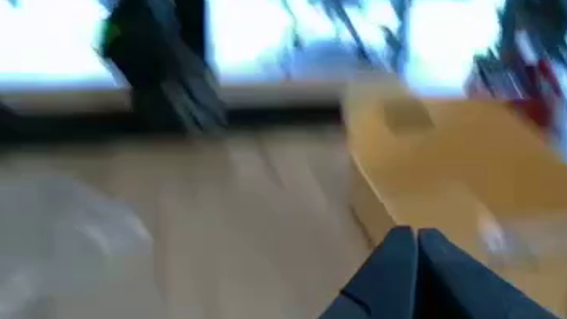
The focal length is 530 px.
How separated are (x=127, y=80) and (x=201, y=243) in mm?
226

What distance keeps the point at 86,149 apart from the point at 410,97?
38.2 cm

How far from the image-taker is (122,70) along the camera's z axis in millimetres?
627

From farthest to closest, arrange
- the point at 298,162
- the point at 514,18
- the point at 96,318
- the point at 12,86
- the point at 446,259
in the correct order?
the point at 514,18 > the point at 12,86 > the point at 298,162 > the point at 96,318 > the point at 446,259

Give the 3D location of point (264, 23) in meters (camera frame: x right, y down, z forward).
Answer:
(-0.097, -0.796, 3.126)

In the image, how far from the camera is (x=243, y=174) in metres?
0.633

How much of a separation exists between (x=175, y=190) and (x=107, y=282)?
140mm

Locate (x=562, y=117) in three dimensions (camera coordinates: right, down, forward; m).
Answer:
(1.468, -0.222, 2.571)

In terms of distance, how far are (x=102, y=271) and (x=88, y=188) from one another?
128 millimetres

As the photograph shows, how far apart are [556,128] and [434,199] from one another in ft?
7.254

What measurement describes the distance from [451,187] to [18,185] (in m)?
0.474

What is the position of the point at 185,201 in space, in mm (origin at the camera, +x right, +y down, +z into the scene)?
(-101, 45, 585)

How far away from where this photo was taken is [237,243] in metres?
0.534

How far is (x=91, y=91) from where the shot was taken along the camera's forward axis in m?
0.762

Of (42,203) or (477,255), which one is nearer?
(477,255)

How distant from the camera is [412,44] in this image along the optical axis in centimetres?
277.4

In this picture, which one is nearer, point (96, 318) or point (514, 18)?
point (96, 318)

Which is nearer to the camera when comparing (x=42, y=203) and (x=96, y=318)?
(x=96, y=318)

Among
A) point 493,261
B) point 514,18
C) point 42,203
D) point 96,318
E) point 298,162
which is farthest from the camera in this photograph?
point 514,18

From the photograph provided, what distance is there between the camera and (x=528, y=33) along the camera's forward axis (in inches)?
108.71

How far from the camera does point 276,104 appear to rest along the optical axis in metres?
0.755

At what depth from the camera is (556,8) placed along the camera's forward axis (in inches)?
103.22

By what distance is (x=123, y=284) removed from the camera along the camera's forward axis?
48.6 centimetres
